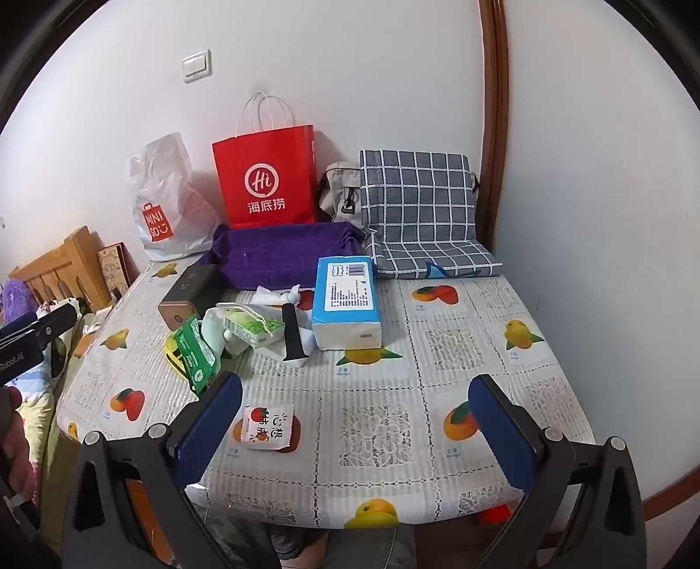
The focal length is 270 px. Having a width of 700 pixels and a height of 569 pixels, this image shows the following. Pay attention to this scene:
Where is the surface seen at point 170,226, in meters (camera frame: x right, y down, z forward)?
(-0.448, -0.173, 0.526)

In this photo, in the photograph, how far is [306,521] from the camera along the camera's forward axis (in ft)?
0.658

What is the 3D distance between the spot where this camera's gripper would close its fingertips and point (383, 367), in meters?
0.227

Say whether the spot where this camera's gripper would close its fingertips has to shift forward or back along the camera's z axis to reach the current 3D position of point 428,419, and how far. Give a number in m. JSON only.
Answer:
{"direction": "forward", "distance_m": 0.154}

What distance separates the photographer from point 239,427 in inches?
10.91

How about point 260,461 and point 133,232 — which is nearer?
point 260,461

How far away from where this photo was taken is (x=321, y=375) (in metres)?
0.337

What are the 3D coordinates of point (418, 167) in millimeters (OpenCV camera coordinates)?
(141, -289, 543)

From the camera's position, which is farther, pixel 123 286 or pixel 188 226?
pixel 123 286

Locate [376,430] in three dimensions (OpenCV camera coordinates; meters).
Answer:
(0.023, 0.149, 0.277)

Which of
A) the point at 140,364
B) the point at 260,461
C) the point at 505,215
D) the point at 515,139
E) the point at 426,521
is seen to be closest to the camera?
the point at 426,521

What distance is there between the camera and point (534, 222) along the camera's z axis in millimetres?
527

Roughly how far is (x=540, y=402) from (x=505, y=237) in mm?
535

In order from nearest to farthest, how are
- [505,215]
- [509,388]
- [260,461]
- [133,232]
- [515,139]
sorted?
[260,461]
[509,388]
[515,139]
[505,215]
[133,232]

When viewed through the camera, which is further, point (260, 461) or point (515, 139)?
point (515, 139)

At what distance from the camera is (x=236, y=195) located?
0.585 m

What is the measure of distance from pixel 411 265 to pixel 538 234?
0.342 meters

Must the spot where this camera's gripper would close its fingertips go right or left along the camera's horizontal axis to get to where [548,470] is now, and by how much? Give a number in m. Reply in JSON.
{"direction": "right", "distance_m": 0.050}

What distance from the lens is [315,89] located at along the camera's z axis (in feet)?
1.750

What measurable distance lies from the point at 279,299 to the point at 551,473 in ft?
1.439

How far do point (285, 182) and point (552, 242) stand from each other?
2.043 feet

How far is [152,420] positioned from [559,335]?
0.756 m

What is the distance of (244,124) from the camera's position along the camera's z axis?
0.570 m

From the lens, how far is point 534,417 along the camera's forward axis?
26.1cm

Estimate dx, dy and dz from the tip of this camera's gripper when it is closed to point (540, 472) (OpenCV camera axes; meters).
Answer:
(0.051, 0.012, -0.079)

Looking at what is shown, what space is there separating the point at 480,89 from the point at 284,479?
92.2 cm

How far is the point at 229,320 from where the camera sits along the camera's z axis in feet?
1.076
